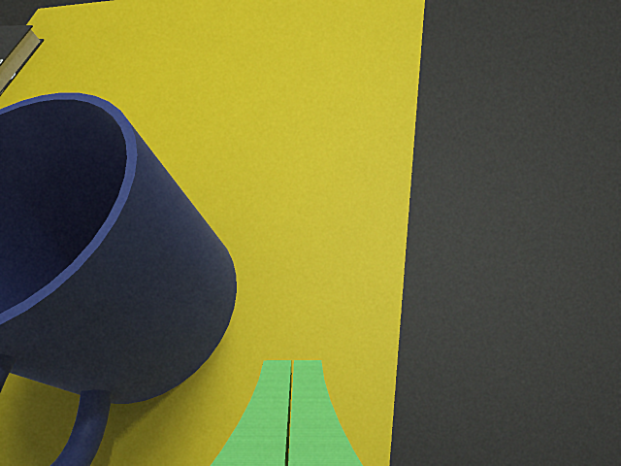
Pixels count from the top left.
Q1. distance from camera to the mug at <121, 283>? Answer in a sentence.
A1. The camera is 12.1cm from the mug at <121, 283>.

Q2. What's the depth of pixel <350, 171> in this frame? Tell me briefly.
A2. About 20.5cm.

Q3. What depth does the camera see pixel <222, 394> at? Tell me briefly.
A3. Maybe 16.5cm.

Q4. which one closer to camera, pixel <245, 31> or pixel <119, 207>? Answer in a sentence.
A4. Pixel <119, 207> is nearer.

Q5. Compute the depth of pixel <139, 66> in camera coordinates. Tell me briefly.
A5. About 28.2cm.

Q6. Could you check if pixel <338, 312> is closer to the camera than 30cm? (yes/no)
A6. yes

Q7. Is pixel <203, 53> out past 50cm from the camera? (yes/no)
A7. no

